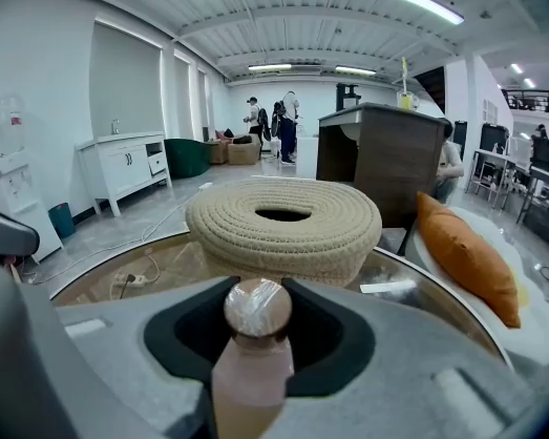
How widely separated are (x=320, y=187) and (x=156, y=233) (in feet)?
3.99

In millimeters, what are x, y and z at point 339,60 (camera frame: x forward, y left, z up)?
(2760, -1791, 3977)

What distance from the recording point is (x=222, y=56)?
8.929 feet

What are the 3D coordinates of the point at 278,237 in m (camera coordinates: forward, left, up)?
(0.122, -0.003, -0.014)

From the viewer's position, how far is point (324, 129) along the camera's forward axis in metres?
1.13

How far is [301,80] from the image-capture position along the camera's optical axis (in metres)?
3.74

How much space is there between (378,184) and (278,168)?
243.5 centimetres

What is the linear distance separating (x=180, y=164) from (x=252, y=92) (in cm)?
376.0

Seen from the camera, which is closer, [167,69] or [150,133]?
[150,133]

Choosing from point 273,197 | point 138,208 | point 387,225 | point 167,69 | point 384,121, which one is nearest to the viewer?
point 273,197

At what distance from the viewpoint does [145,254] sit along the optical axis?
23.4 centimetres

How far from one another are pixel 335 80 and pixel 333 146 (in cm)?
455.0

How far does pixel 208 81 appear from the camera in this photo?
3.11 metres

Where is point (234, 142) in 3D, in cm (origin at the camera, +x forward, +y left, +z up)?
(318.4, 87.6, 171.0)

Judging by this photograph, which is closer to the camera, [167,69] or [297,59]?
[167,69]

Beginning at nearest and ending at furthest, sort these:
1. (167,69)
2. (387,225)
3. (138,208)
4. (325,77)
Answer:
(387,225), (138,208), (167,69), (325,77)

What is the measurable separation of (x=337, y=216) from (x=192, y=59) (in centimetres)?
459.9

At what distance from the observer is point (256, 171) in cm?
266.4

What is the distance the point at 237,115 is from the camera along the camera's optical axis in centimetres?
445.4

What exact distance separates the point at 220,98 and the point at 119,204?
14.157 ft

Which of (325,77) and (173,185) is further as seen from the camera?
(325,77)

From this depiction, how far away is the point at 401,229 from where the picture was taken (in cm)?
109.9

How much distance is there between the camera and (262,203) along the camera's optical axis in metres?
0.19
